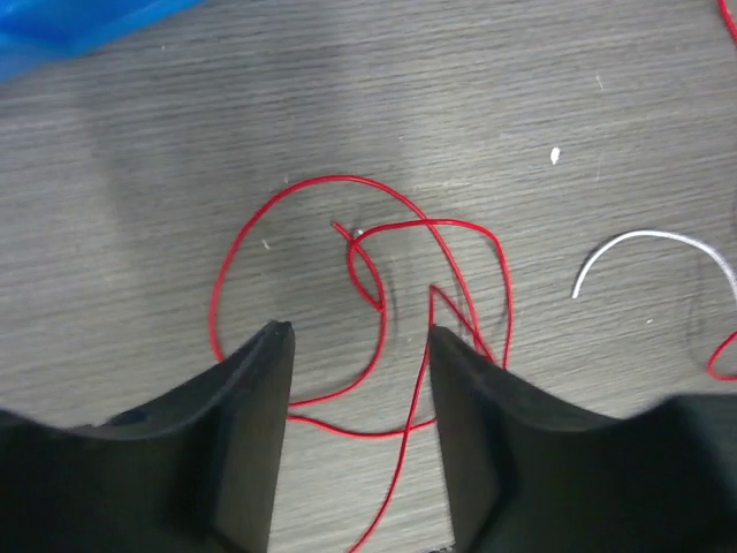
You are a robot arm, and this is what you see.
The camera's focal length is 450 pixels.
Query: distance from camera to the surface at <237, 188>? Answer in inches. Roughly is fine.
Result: ~6 inches
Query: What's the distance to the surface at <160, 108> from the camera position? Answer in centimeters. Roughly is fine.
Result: ~14 centimeters
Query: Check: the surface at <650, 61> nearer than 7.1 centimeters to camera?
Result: No
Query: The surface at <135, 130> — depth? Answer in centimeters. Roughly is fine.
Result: ~14 centimeters
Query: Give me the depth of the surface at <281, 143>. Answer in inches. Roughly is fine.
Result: ~6 inches
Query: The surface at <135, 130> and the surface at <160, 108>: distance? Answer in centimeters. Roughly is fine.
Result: ~1 centimeter
